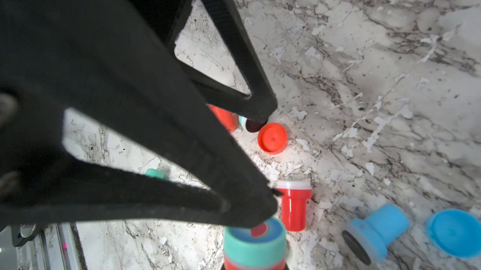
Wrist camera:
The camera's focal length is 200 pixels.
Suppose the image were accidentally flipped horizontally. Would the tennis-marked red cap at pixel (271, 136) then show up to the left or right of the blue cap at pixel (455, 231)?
right
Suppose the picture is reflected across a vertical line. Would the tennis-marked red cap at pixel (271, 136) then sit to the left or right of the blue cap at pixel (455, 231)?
right
